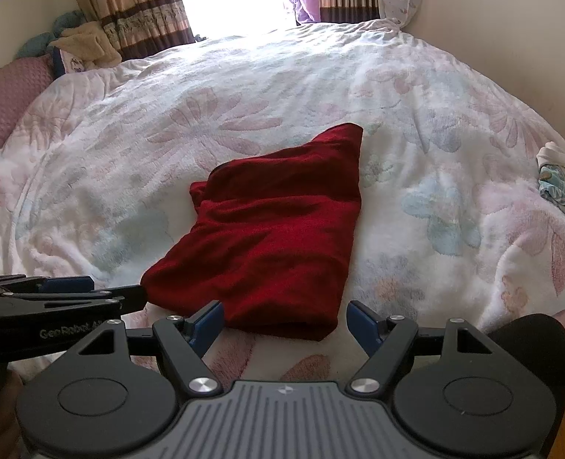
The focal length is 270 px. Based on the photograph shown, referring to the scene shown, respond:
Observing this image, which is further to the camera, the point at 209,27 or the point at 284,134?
the point at 209,27

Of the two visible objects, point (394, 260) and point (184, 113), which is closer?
point (394, 260)

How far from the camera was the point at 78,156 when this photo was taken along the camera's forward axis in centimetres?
57.2

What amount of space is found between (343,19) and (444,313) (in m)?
2.05

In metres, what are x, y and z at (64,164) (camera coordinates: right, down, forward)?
(-0.611, -0.190, 0.568)

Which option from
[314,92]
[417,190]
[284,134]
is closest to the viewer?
[417,190]

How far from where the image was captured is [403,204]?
31.8cm

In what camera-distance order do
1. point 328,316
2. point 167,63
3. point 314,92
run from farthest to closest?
1. point 167,63
2. point 314,92
3. point 328,316

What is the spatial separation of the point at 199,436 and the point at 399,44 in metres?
1.26

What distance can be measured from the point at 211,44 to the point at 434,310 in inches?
56.24

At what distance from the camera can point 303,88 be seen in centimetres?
60.2

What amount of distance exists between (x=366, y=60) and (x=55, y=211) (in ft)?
3.14

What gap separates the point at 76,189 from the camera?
480 mm

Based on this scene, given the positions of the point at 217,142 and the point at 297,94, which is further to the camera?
the point at 297,94

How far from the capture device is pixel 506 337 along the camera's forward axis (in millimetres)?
189

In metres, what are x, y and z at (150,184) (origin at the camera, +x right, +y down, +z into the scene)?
(-0.233, -0.081, 0.439)

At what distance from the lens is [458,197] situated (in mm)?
325

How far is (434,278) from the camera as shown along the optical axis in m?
0.24

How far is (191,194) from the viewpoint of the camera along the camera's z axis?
39.0 centimetres

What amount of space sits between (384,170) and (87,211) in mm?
530

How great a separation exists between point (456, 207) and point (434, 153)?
0.13 m

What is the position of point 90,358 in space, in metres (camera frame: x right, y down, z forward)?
(-0.054, 0.035, 0.056)

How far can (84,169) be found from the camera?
0.52 m
